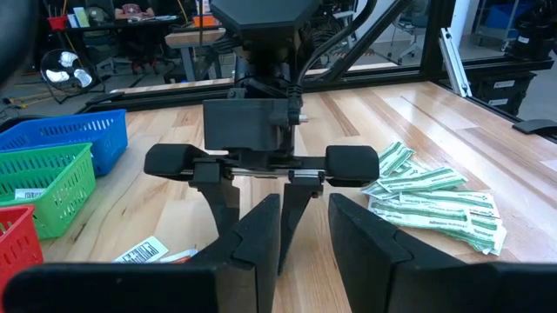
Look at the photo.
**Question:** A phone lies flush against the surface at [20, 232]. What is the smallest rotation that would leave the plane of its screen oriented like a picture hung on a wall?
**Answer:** ~9°.

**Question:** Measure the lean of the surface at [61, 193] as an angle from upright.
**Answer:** ~13°.

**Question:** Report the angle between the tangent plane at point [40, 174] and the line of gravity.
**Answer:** ~9°.

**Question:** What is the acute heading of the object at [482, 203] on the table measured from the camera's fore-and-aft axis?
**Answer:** ~79°.

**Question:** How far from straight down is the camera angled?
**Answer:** ~59°.

